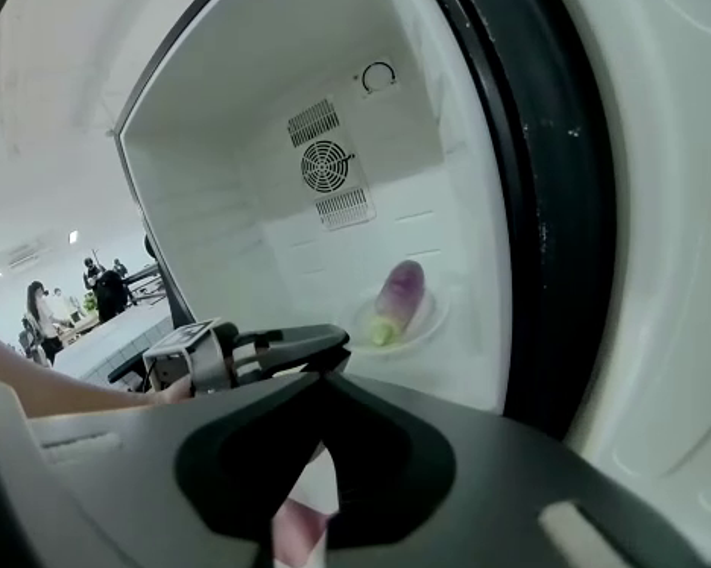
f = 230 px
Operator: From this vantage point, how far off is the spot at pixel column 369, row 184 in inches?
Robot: 13.5
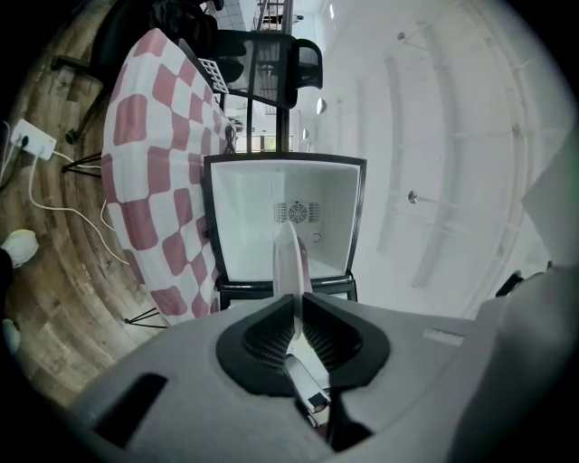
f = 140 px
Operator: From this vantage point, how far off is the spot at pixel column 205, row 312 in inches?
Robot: 13.5
